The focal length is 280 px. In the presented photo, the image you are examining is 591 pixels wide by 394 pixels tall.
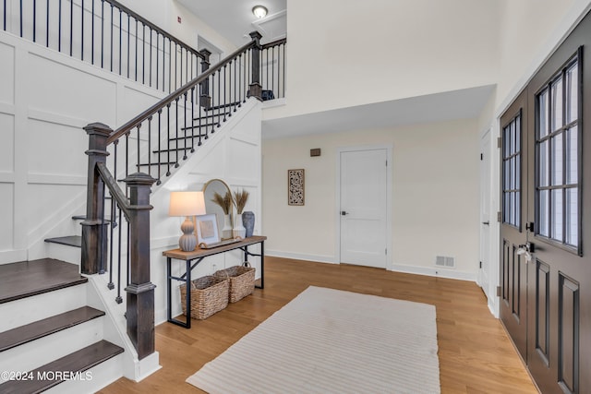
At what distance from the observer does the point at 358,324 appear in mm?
2686

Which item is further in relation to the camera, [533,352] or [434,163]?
[434,163]

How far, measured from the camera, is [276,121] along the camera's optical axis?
415cm

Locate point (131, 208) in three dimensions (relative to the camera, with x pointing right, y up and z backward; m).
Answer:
(-1.06, -0.08, -1.82)

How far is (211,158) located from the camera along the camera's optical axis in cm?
319

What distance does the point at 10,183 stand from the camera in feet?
8.06

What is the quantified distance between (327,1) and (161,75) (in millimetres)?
2760

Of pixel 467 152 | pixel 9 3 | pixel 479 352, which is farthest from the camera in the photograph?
pixel 467 152

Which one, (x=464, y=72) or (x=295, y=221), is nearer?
(x=464, y=72)

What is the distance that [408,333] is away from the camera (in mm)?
2508

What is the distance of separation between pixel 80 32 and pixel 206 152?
7.57 ft

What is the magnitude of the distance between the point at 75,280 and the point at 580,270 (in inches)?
114

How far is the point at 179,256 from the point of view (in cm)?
254

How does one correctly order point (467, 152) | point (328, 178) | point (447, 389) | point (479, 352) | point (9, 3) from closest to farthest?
point (447, 389) → point (479, 352) → point (9, 3) → point (467, 152) → point (328, 178)

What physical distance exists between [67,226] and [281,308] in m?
2.36

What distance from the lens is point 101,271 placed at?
2020mm

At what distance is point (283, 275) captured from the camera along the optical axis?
4.33 metres

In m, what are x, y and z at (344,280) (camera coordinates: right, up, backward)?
(0.72, -1.21, -4.12)

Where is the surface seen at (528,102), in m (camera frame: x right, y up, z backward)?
(1.66, 0.67, -2.01)

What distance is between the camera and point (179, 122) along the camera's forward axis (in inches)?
166

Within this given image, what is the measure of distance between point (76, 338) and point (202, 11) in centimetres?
550

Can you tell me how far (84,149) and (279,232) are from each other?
3.46 meters

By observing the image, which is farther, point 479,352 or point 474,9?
point 474,9
